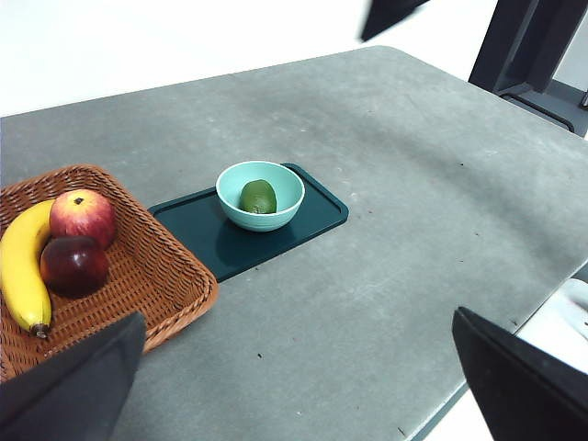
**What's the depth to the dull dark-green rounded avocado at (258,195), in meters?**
0.570 m

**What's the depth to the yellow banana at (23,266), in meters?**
0.428 m

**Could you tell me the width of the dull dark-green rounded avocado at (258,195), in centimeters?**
4.8 cm

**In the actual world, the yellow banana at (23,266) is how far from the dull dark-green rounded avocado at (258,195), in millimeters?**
279 mm

